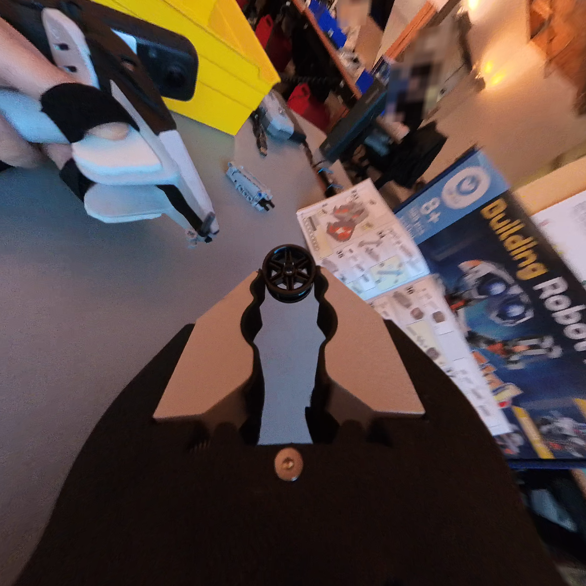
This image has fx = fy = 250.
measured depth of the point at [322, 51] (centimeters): 207
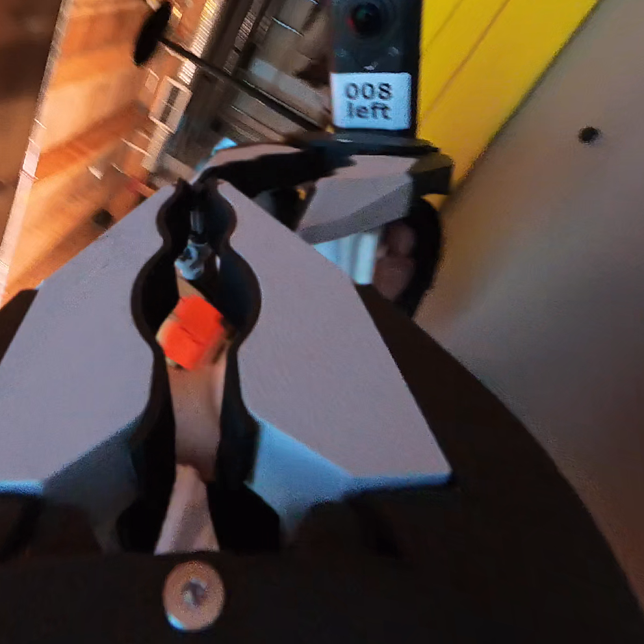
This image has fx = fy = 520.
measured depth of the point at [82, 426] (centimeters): 7
